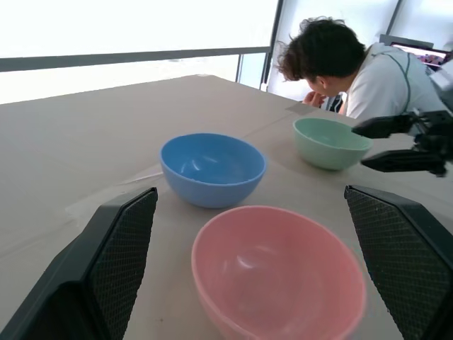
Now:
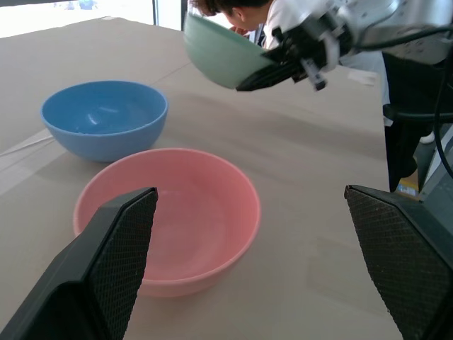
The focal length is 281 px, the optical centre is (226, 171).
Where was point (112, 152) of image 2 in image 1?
[215, 201]
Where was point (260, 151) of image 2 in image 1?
[351, 221]
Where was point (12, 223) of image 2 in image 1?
hidden
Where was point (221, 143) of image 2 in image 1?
[311, 207]
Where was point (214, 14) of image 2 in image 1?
[297, 79]
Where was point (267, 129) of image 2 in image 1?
hidden
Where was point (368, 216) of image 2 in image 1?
on the gripper
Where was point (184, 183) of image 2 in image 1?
[282, 243]
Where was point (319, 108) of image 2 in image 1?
[410, 184]
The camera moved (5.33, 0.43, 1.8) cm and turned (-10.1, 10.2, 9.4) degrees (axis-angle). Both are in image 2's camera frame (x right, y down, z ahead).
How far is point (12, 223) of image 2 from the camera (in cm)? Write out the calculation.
Match in image 1: hidden, so can't triangulate
Depth by eye ≈ 24.7 cm
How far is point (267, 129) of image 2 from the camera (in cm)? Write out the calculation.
Match in image 1: hidden, so can't triangulate
Depth by eye ≈ 40.7 cm
